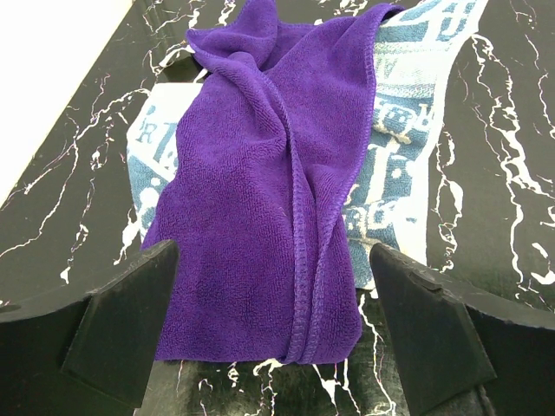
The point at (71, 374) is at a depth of 7.6 centimetres.
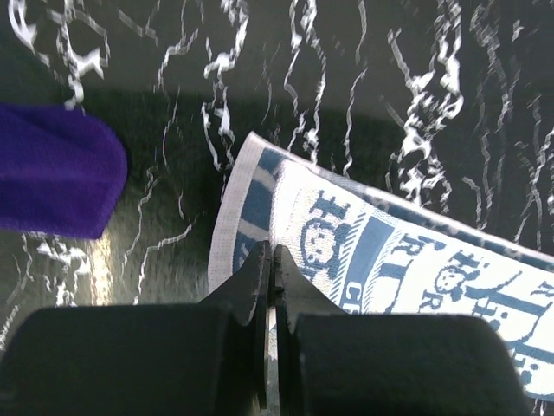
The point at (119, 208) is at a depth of 21.6 centimetres.
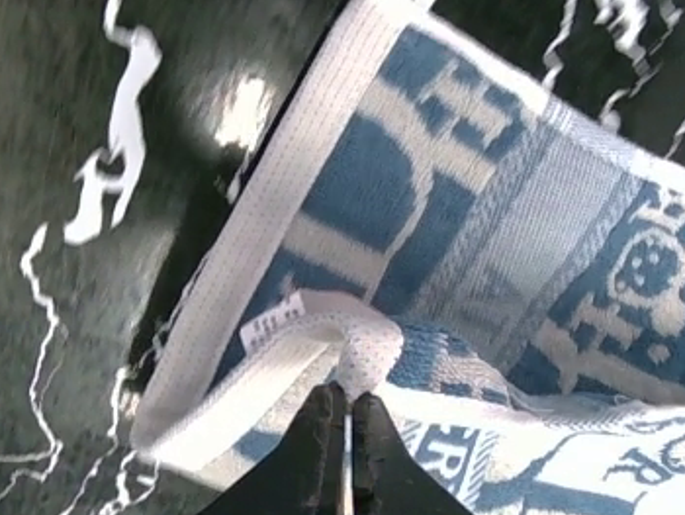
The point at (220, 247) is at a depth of 20.0 centimetres.
